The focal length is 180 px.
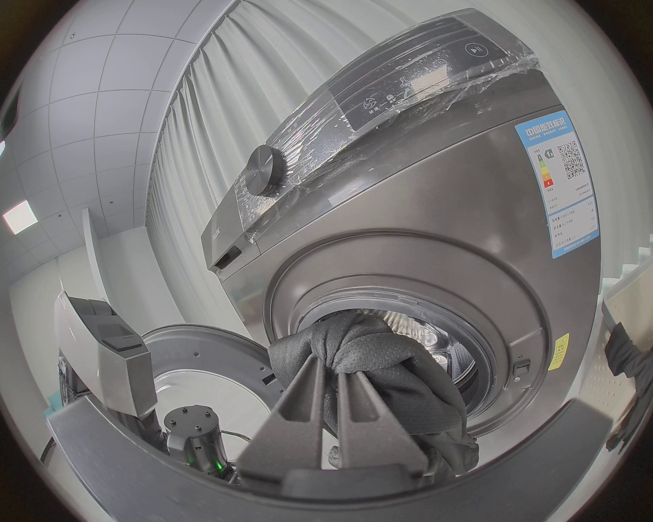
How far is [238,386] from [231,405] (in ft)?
0.18

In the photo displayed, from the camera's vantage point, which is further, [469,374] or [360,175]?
[469,374]

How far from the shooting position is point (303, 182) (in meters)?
0.17

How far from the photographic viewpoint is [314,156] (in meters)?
0.15

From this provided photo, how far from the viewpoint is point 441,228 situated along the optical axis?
129 millimetres

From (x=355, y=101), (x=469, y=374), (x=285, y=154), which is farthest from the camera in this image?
(x=469, y=374)

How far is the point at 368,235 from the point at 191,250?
2081mm

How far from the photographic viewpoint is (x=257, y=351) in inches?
12.34

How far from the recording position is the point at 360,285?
0.20 metres

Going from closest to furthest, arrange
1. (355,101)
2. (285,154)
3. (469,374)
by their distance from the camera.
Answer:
(355,101), (285,154), (469,374)

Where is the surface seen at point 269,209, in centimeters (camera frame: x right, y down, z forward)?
(-6.9, -6.1, 20.3)

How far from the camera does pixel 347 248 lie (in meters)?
0.19

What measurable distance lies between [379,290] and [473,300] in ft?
0.33

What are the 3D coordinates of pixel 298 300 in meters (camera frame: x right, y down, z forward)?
(-0.045, 0.063, 0.267)

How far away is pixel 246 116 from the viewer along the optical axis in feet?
2.54

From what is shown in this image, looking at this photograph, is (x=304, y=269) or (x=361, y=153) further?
(x=304, y=269)

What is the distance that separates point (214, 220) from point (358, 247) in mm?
292

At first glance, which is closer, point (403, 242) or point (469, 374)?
point (403, 242)

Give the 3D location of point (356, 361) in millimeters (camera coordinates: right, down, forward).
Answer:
(14, 46, 73)

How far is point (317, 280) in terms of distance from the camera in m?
0.23

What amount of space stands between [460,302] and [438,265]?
49mm

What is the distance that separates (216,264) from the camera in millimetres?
338

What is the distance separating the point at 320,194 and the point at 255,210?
99 mm
